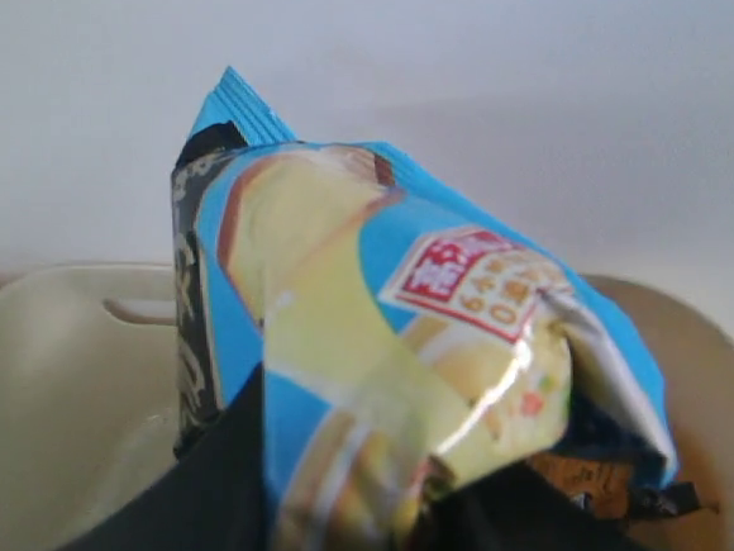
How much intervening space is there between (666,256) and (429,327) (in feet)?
0.560

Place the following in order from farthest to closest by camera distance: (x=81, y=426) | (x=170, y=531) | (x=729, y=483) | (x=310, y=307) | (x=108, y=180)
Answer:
(x=81, y=426)
(x=108, y=180)
(x=729, y=483)
(x=310, y=307)
(x=170, y=531)

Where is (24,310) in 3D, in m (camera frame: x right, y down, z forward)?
(-0.193, 0.020, 0.351)

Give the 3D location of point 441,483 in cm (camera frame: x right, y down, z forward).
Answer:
(0.9, 2.5, 7.7)

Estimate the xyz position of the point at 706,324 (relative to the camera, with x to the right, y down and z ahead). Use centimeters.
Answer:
(10.7, 1.5, 20.1)

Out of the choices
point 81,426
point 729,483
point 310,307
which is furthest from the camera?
point 81,426

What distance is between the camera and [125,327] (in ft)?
1.218

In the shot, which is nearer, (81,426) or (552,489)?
(552,489)

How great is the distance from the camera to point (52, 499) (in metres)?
0.386

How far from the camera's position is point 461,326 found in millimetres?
82

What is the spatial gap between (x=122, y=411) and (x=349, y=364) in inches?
14.49

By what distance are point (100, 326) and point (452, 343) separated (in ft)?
1.100

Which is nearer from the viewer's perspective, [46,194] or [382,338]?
[382,338]

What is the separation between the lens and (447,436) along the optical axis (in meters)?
0.077

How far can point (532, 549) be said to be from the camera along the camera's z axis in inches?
2.67

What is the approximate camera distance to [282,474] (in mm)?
82

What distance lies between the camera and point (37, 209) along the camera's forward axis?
0.998 feet

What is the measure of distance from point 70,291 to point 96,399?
7.9 cm

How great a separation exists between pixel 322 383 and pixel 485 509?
0.084 ft

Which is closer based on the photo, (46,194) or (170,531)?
(170,531)

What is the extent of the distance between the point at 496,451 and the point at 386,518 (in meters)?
0.015

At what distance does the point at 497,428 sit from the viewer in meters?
0.078

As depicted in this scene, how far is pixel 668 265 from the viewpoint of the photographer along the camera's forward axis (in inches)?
8.87
